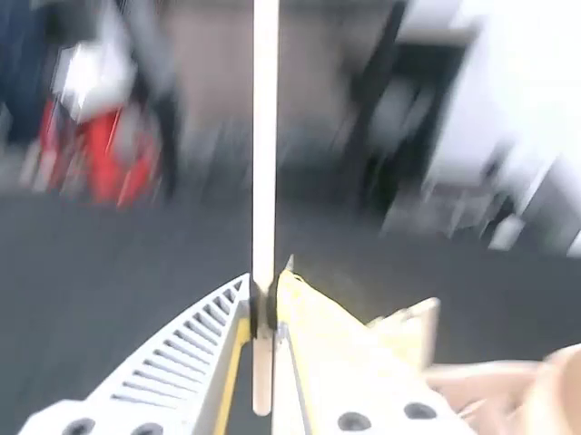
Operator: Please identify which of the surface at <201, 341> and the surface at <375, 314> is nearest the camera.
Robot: The surface at <201, 341> is closer to the camera.
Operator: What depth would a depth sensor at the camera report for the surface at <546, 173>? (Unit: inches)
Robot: The camera is 55.4 inches from the surface at <546, 173>.
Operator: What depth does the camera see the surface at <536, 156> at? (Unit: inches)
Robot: I'd estimate 58.6 inches.
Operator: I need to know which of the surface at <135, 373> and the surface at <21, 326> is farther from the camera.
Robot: It's the surface at <21, 326>.
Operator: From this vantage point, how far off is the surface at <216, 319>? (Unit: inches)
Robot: I'd estimate 4.1 inches.
